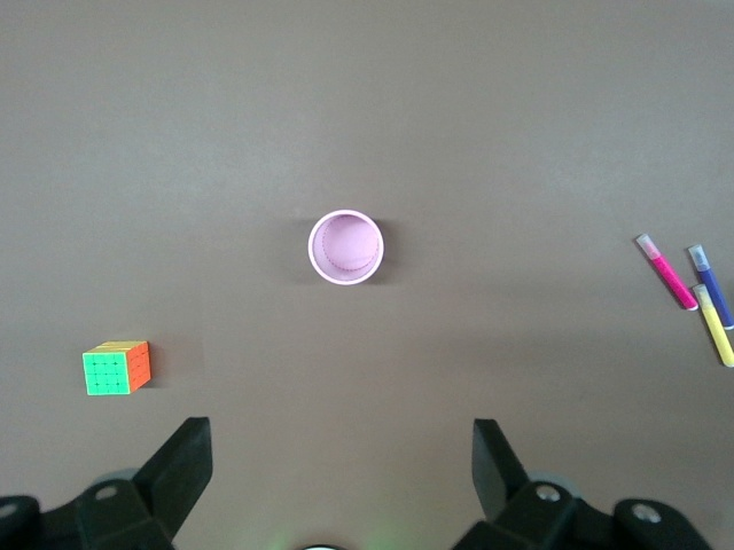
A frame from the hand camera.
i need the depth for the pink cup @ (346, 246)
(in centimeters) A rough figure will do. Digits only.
62
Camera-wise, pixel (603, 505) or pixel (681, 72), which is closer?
pixel (681, 72)
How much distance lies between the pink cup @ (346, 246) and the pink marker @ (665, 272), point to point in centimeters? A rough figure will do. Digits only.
45
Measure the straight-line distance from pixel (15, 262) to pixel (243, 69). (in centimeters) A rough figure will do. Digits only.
43
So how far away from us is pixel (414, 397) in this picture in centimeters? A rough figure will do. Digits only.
66
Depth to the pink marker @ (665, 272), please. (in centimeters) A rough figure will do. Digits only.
62
